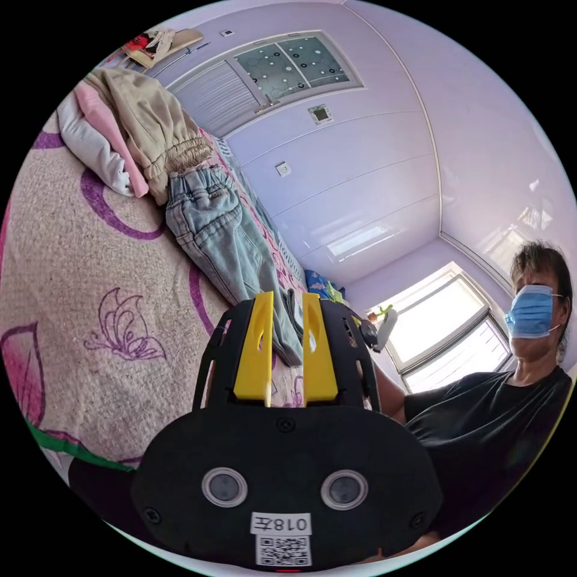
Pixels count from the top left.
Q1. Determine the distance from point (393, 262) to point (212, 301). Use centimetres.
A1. 246.1 centimetres

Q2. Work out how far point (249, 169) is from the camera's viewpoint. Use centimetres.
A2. 117.0 centimetres

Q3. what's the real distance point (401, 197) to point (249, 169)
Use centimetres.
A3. 159.5 centimetres

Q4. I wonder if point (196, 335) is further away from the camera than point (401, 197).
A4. no

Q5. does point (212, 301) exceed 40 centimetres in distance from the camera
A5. no

